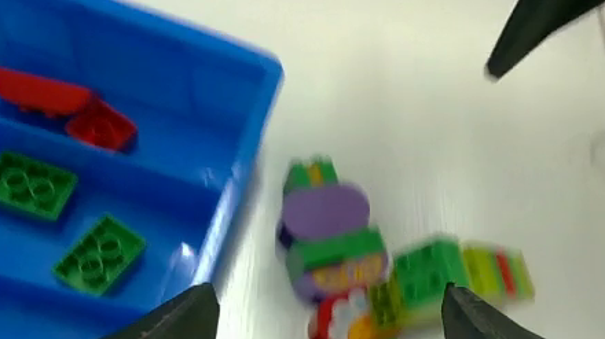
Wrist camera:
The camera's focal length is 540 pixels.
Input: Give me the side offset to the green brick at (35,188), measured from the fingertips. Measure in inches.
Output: Left 7.5 inches.
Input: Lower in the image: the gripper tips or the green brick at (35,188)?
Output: The gripper tips.
